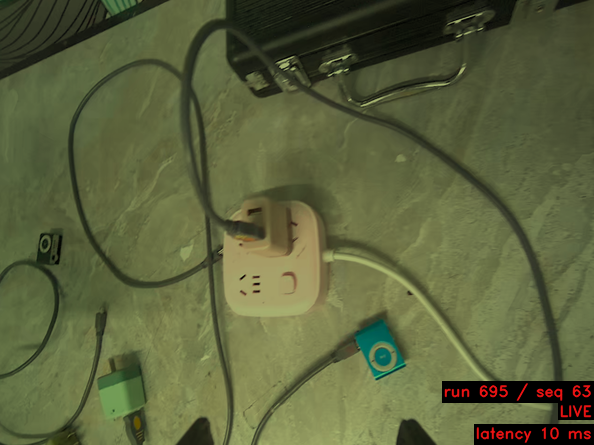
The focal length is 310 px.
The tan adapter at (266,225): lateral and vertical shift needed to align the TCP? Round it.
left: 3 cm / up: 0 cm

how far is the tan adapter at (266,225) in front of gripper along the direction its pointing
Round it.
17 cm

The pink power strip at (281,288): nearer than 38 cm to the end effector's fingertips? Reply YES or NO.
YES

